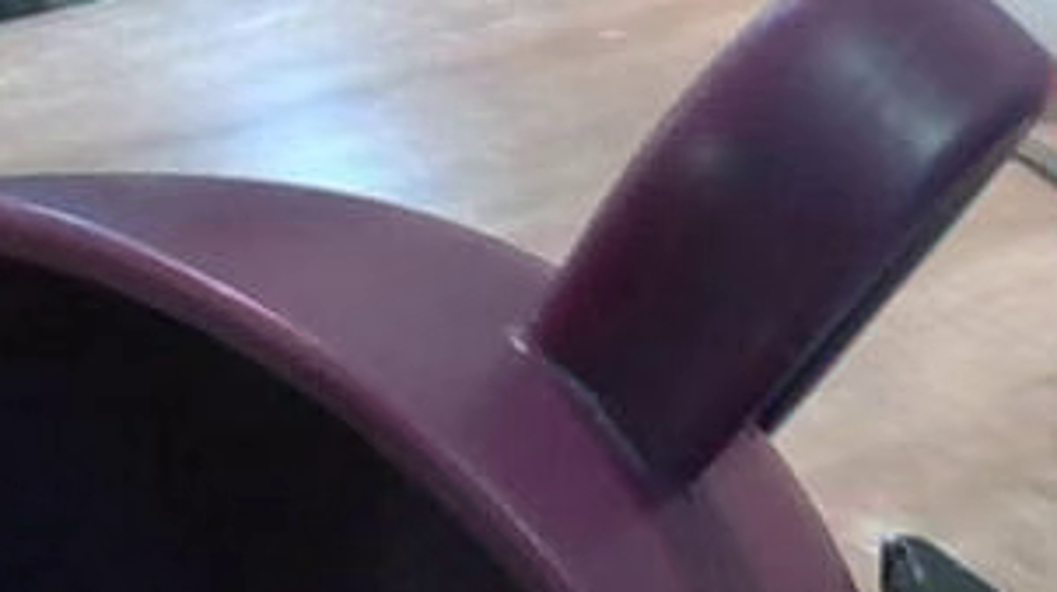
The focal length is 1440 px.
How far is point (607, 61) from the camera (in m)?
0.607
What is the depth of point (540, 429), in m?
0.068
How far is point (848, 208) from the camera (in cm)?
7.0
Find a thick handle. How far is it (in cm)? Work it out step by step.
Location: (806, 173)
Opposite edges: (673, 109), (887, 290)
Size in the image = √((887 − 673)² + (290 − 109)²) = 280 px
Real size ≈ 1.4 cm
Depth = focal length × real size ÷ size in the image = 1440 × 1.4 ÷ 280 = 7.2 cm
